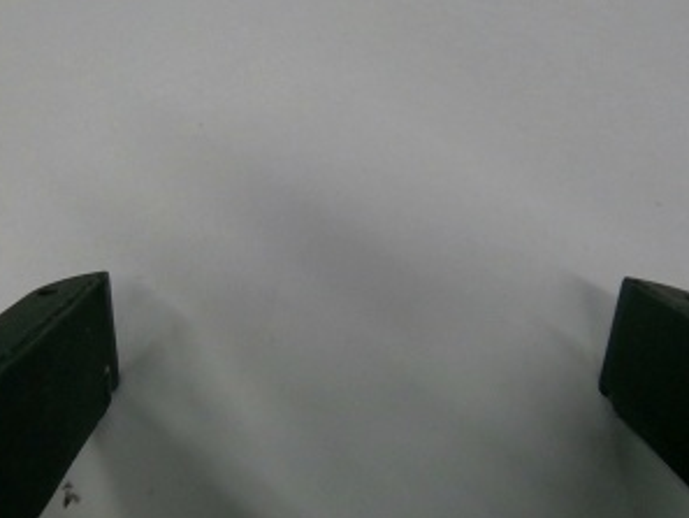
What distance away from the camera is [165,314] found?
0.371 feet

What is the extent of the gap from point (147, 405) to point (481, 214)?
0.088m

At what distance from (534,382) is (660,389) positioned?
3.3 centimetres

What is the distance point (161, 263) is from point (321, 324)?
0.041 metres

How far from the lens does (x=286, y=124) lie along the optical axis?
0.135 metres

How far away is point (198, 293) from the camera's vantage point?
115 mm

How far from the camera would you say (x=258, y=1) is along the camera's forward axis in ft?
0.500

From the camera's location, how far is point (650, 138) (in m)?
0.135

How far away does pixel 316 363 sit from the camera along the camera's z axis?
11.0 centimetres

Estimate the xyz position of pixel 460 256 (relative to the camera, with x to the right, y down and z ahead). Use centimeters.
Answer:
(2.7, -0.1, 12.2)

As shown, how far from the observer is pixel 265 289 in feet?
0.382

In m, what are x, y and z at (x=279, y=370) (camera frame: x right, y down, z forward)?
(-0.014, 0.024, 0.109)

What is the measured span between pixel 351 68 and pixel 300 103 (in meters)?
0.019

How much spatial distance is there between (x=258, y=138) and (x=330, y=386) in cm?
6.7

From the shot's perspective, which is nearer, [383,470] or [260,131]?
[383,470]

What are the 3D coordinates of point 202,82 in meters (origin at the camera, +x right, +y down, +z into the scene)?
(-0.040, -0.050, 0.140)

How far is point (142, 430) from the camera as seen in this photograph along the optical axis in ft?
0.337

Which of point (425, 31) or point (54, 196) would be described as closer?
point (54, 196)

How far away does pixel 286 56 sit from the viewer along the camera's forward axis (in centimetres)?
14.4

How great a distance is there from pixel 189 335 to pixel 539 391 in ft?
0.253

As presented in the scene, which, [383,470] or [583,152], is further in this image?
[583,152]
